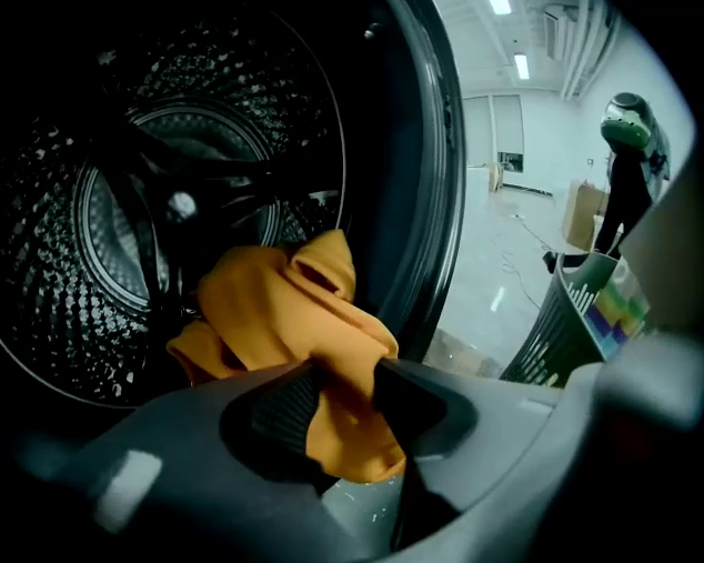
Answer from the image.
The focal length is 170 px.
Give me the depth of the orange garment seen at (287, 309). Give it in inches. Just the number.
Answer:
4.0
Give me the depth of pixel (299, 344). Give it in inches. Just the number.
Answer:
3.9
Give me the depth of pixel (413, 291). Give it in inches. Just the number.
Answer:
5.4
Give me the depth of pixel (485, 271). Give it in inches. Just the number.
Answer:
41.4
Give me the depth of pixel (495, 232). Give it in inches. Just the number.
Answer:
56.6
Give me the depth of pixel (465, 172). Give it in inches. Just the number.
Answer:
5.6
